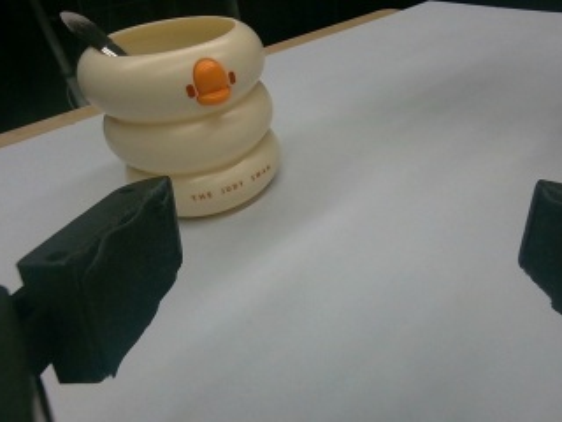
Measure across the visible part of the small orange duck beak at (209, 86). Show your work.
Actual span ≈ 2.2 cm
Edge pixels: (203, 104), (219, 61)
Span in pixels = √((219 - 203)² + (104 - 61)²) = 46 px
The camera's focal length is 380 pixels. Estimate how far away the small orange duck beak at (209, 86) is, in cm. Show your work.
Distance = focal length · actual span / span in pixels = 380 · 2.2 / 46 = 18.2 cm
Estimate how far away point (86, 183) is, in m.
0.287
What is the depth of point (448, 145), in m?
0.291
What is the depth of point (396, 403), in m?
0.143
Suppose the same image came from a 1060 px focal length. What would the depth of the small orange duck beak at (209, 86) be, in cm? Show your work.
Distance = focal length · actual span / span in pixels = 1060 · 2.2 / 46 = 50.7 cm
